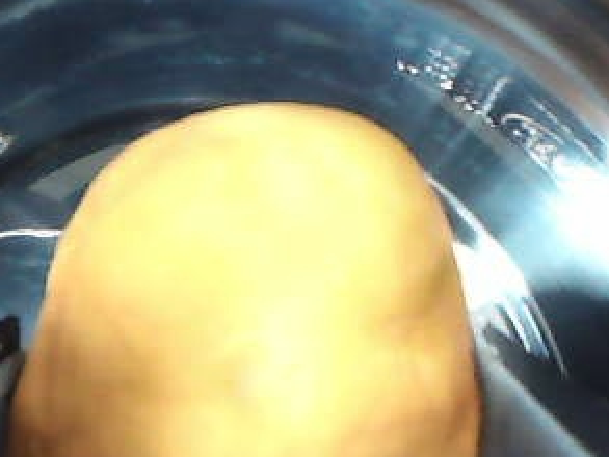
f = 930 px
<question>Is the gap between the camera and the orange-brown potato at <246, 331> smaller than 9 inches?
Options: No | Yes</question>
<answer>Yes</answer>
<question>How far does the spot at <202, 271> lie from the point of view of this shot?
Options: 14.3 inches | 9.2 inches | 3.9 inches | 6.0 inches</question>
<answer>3.9 inches</answer>
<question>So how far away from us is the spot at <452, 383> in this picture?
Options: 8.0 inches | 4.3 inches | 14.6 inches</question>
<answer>4.3 inches</answer>
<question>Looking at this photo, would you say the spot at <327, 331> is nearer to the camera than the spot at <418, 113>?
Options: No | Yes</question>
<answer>Yes</answer>
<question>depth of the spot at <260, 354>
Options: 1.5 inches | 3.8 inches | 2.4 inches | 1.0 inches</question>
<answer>3.8 inches</answer>
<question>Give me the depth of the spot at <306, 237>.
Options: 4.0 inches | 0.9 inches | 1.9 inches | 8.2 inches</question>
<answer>4.0 inches</answer>
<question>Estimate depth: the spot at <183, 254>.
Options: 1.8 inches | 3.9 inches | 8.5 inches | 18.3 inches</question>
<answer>3.9 inches</answer>
